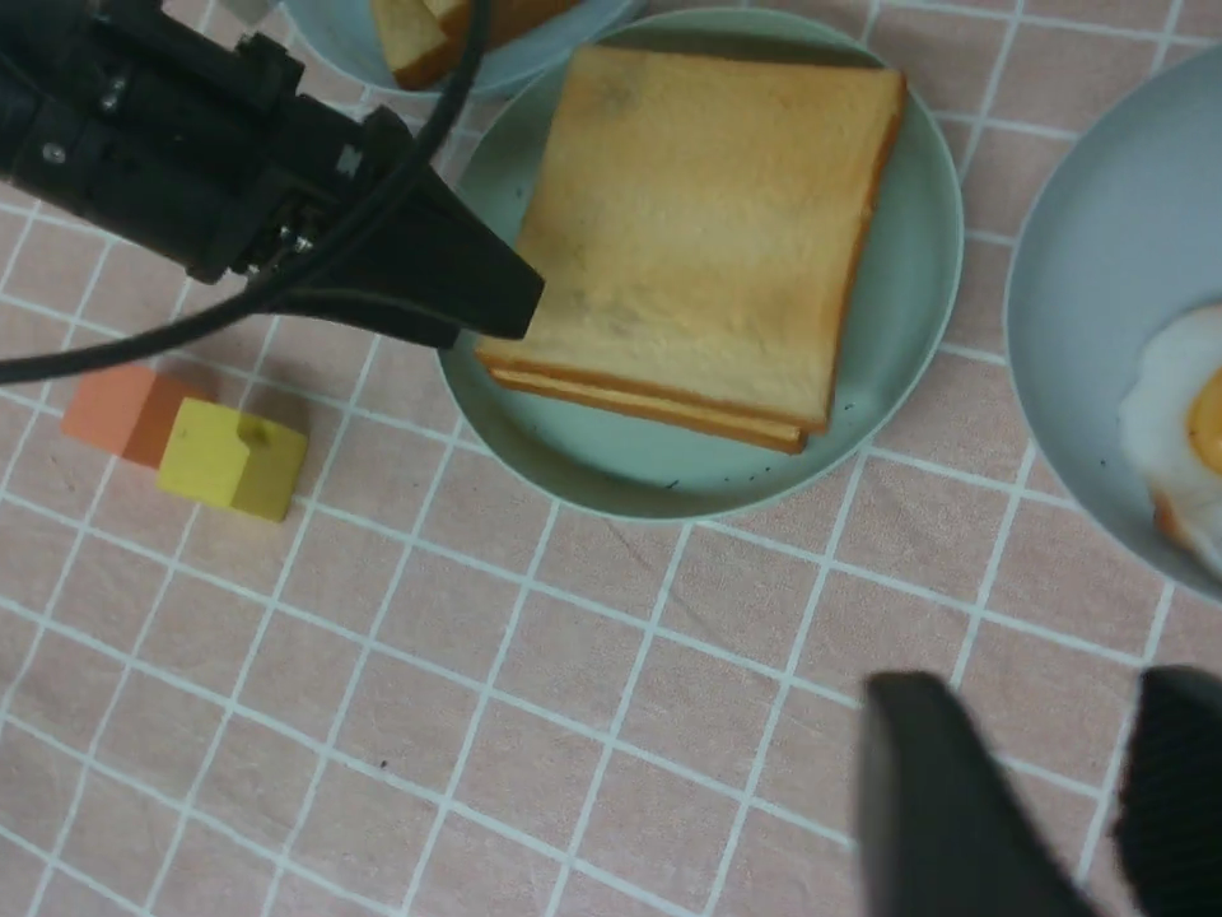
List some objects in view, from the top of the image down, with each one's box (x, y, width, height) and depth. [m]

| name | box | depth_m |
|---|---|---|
| green plate | [440, 9, 522, 512] | 0.383 |
| toasted bread slice | [477, 46, 429, 386] | 0.367 |
| orange toy block | [61, 364, 152, 105] | 0.435 |
| toasted bread slice | [490, 369, 317, 86] | 0.370 |
| yellow toy block | [157, 399, 151, 123] | 0.419 |

